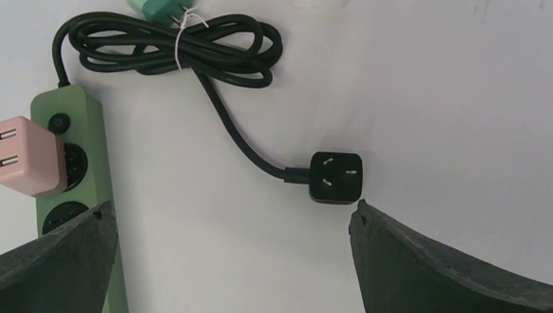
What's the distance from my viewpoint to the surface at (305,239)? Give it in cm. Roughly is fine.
28 cm
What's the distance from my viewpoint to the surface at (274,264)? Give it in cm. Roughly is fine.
28 cm
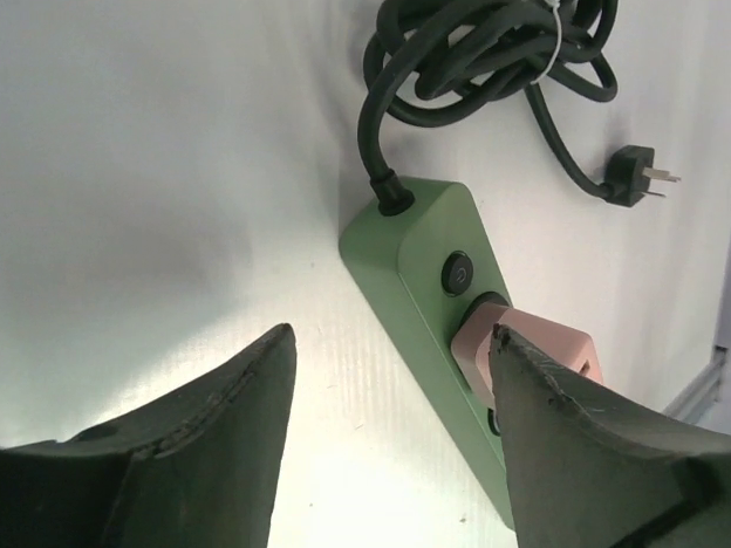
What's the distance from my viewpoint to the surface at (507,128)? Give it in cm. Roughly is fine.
24 cm
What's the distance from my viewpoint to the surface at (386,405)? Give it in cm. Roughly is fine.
22 cm
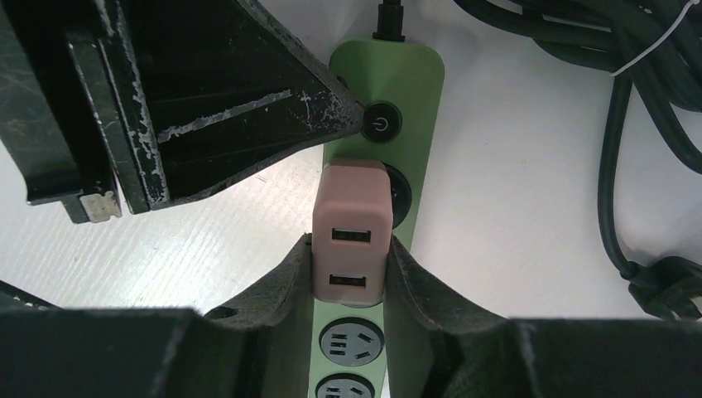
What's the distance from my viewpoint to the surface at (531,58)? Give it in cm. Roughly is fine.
16 cm
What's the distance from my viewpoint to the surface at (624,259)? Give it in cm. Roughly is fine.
20 cm
